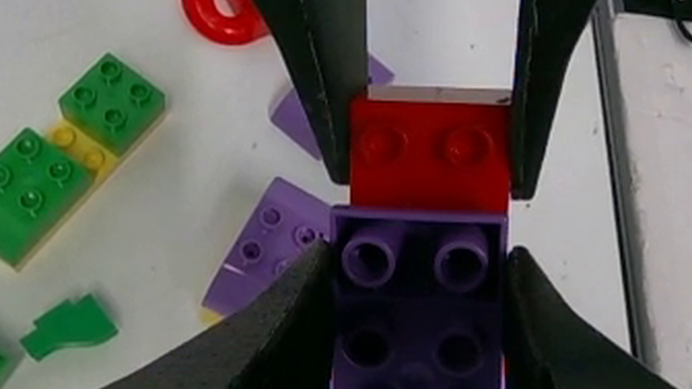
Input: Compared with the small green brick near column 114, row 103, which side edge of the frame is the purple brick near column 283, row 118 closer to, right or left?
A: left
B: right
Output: B
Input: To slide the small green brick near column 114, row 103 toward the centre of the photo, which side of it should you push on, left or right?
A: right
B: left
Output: B
